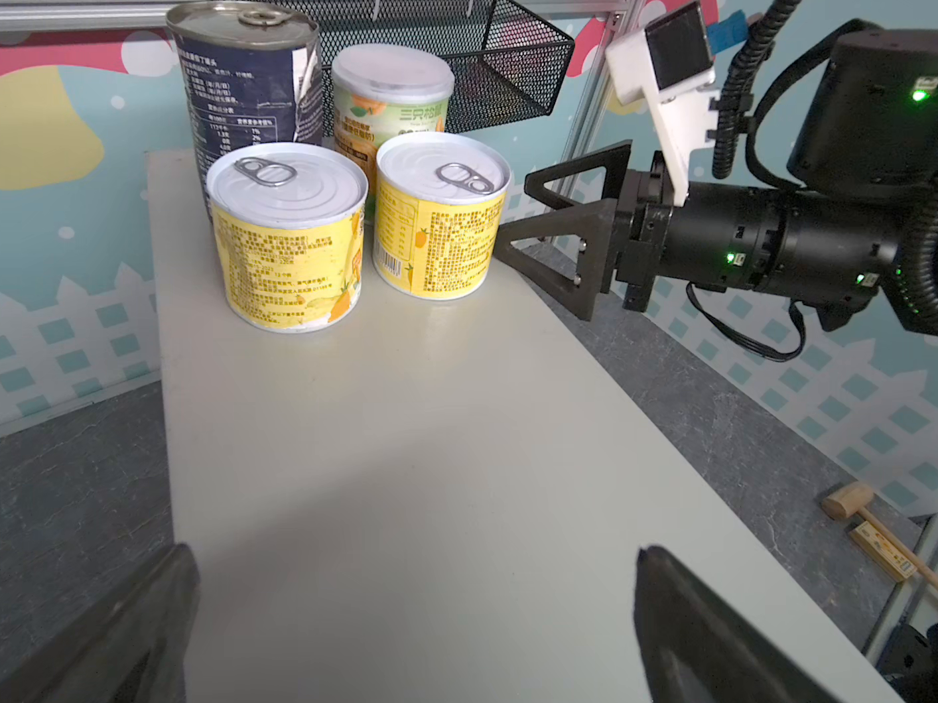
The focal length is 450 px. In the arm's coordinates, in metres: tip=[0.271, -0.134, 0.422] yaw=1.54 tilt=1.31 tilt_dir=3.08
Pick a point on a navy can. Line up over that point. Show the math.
Navy can: at (247, 44)
Spot straight below the gripper: (388, 666)
Offset right in the picture ≈ -0.079 m
Offset up in the picture ≈ 0.202 m
Picture right, in the arm's axes = (cos(yaw), sin(yaw)) = (cos(1.54), sin(1.54)) = (0.031, 1.000)
Picture up, in the arm's axes = (-sin(yaw), cos(yaw)) = (-1.000, 0.031)
Move = offset right × picture right + offset up × picture up = -0.079 × (0.031, 1.000) + 0.202 × (-1.000, 0.031) = (-0.204, -0.073) m
Target = tip + move = (0.271, -0.134) + (-0.204, -0.073) = (0.067, -0.207) m
Distance to move = √((-0.204)² + (-0.073)²) = 0.217 m
Lined up already (within 0.02 m)? 0.217 ≥ 0.02, so no
